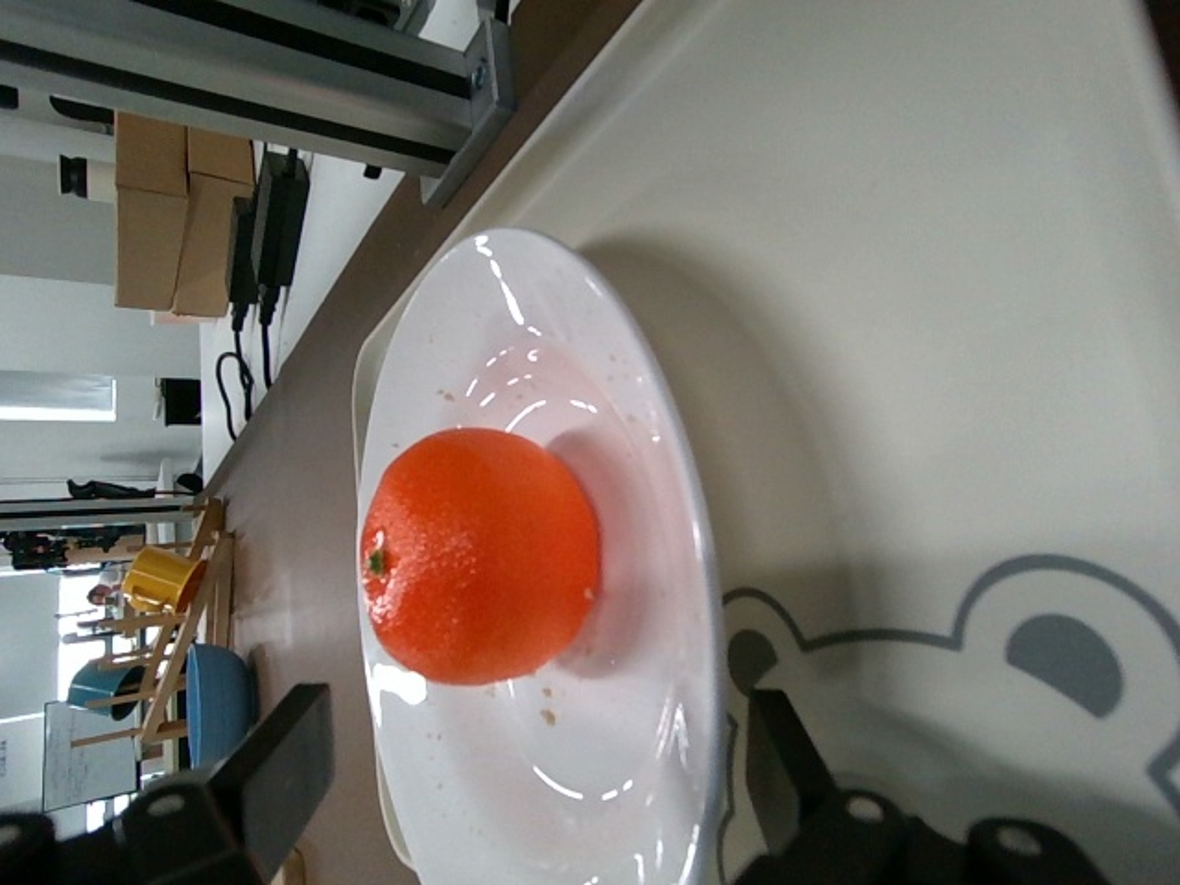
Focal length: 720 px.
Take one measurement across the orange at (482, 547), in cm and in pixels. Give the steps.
Physical span: about 7.1 cm
Opposite edges: (482, 428), (482, 684)
Apparent span = 684 - 428 = 256 px
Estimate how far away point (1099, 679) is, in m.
0.111
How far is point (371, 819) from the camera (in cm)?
42.4
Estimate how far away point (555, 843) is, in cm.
22.0
